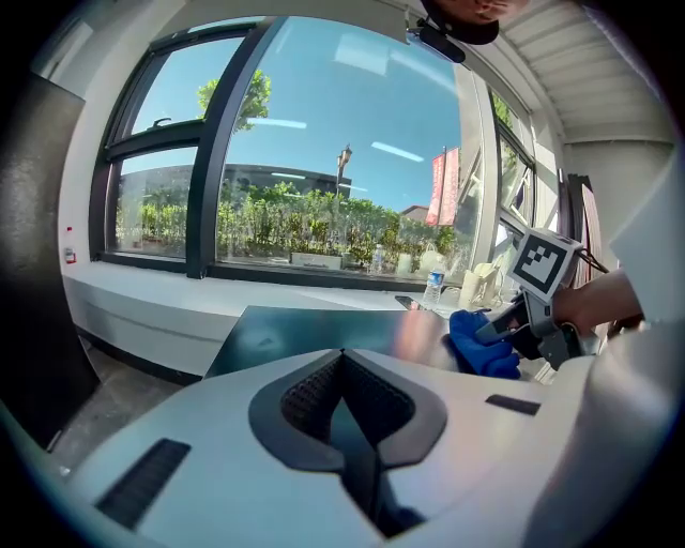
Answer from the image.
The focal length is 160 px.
**I need to know which is nearer the camera, point (429, 228) or point (376, 143). Answer in a sentence.**
The closer one is point (376, 143).

**If I'm looking through this camera, how far away is point (359, 307)? In m, please. Tell me briefly.**
Close to 0.59 m.

**Say which is nearer to the lens: point (273, 141) or point (459, 224). Answer in a sentence.**
Point (273, 141) is nearer the lens.

**Checking: how far is point (446, 215) from my camera right now? In m, please. Tell me briefly.**
0.92 m, roughly.

